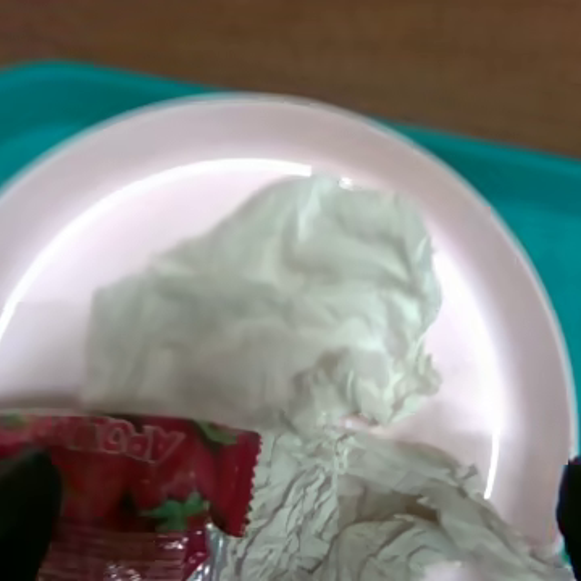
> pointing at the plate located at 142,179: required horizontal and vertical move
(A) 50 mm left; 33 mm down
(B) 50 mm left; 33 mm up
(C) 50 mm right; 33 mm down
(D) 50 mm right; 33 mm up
B
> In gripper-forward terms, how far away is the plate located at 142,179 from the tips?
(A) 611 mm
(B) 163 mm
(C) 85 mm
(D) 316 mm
C
